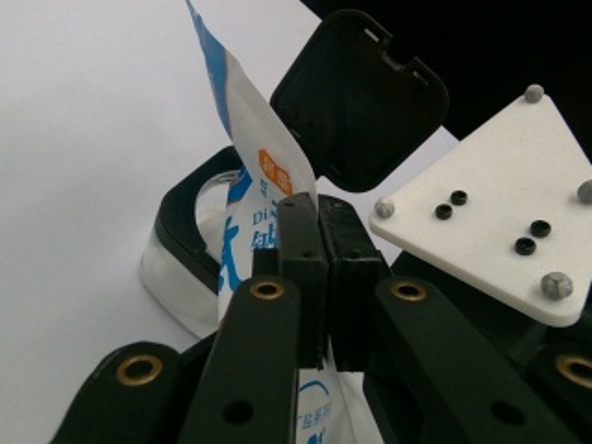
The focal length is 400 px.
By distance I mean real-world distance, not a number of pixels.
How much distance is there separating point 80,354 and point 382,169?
0.186 metres

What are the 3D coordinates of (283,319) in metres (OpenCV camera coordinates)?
(-0.002, 0.016, 0.066)

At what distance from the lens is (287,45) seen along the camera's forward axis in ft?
1.373

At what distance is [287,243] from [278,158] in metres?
0.049

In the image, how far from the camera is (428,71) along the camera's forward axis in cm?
17.9

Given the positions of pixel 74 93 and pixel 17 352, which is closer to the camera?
pixel 17 352

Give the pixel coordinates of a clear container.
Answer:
(176, 250)

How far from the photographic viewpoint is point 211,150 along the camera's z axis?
309 millimetres

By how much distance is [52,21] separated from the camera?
0.980 ft

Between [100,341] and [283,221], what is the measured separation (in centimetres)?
16.8

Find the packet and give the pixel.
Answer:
(254, 158)

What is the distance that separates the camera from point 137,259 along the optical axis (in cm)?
24.3

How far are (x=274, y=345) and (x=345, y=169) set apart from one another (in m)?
0.167

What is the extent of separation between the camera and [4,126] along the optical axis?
0.243 metres

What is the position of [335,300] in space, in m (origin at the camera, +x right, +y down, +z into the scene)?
(0.008, 0.017, 0.086)

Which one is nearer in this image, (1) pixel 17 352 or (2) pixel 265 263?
(2) pixel 265 263

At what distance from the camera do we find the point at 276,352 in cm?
5.9

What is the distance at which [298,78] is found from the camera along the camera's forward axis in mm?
205

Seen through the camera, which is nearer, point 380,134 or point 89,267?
point 380,134
